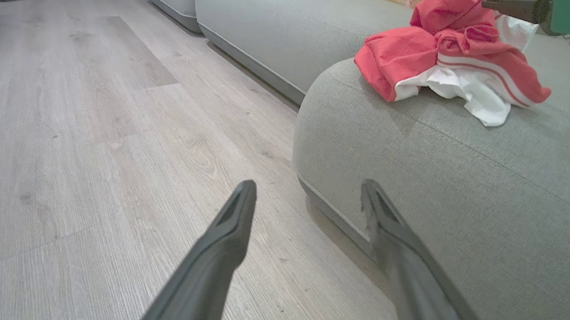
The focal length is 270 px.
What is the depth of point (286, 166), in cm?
77.1
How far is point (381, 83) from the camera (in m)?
0.375
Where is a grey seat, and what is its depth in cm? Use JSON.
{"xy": [461, 185], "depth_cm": 32.6}
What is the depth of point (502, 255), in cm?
30.6
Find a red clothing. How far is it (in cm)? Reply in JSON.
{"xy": [449, 55], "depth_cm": 35.1}
